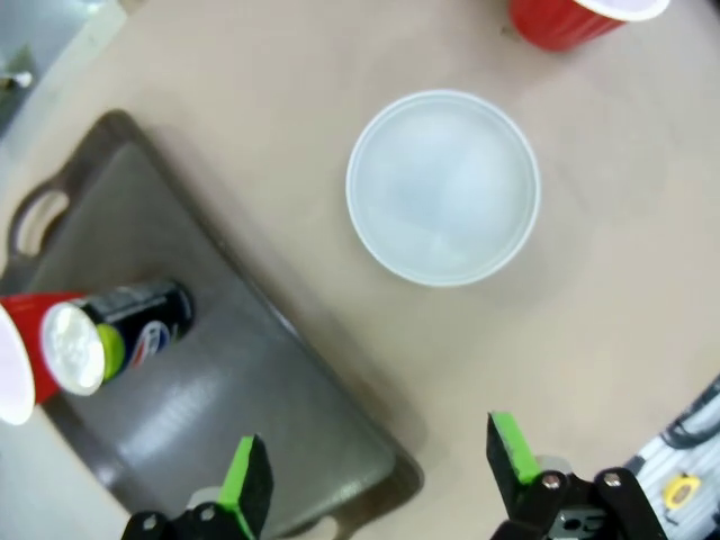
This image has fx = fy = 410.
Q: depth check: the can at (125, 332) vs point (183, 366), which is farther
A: Point (183, 366) is the more distant one.
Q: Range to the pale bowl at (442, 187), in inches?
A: Close to 10.7 inches.
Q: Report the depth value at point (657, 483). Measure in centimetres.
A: It's about 49.5 centimetres away.
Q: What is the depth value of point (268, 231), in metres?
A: Roughly 0.279 metres.
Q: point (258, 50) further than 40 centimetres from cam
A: Nope
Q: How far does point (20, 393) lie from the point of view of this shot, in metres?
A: The camera is 0.213 metres from point (20, 393).
